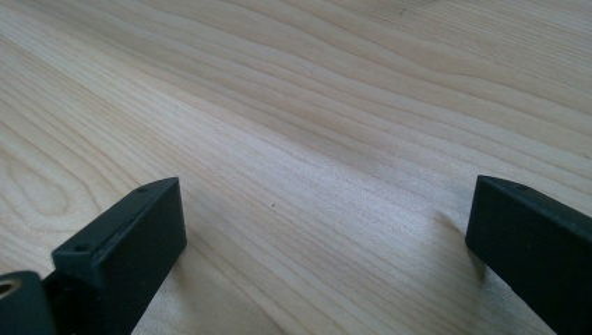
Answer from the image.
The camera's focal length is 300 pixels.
Distance of point [179, 272] relative to point [116, 38], in mm? -> About 135 millimetres.
point [126, 275] further from lens than point [529, 46]
Yes or no? -> No
Depth-wise, point [179, 272] or point [116, 38]: which comes first? -> Point [179, 272].
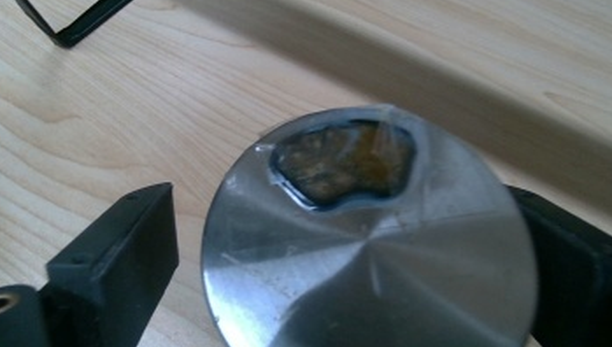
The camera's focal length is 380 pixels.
Distance of point [69, 88] relative to point [69, 148], in mm? -> About 46 millimetres.
point [69, 148] further from lens than point [284, 23]
Yes or no? -> No
